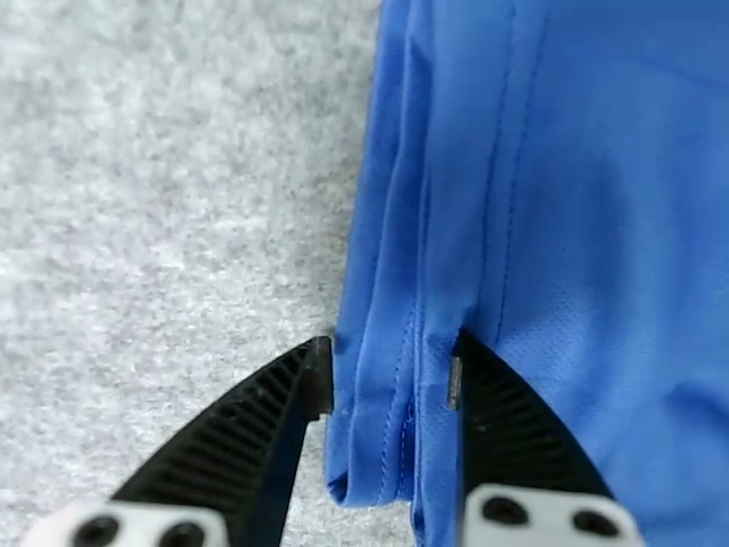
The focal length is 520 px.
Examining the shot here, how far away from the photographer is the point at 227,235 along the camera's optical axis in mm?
107

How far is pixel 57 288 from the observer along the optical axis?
11.1 centimetres

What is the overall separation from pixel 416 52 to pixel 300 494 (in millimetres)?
125

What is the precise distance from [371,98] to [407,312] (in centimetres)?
4.7

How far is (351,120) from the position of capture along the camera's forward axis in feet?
0.322

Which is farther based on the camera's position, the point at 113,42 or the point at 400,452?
the point at 400,452

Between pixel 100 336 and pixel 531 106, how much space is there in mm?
103

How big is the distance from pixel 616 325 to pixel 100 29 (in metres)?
0.119

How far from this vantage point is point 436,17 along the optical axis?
0.298 feet

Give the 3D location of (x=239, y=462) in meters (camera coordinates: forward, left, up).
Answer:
(0.089, 0.019, -0.033)

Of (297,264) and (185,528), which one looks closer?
(185,528)

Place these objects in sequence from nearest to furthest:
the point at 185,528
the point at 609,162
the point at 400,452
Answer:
the point at 185,528 → the point at 609,162 → the point at 400,452

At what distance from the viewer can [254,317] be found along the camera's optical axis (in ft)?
0.395

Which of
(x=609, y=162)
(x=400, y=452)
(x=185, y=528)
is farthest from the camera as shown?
(x=400, y=452)

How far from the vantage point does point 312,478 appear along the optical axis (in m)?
0.150

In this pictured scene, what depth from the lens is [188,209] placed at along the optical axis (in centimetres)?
10.5

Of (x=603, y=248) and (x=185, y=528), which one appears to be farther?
(x=603, y=248)

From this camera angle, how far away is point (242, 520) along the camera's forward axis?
3.07 inches

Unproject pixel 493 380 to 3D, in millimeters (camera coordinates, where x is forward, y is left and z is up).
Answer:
(105, -29, -23)

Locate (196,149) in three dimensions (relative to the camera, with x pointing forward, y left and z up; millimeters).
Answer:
(99, 29, 22)

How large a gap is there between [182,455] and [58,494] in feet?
0.277

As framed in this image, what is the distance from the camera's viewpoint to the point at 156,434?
0.453 feet

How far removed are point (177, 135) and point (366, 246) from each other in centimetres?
4.4
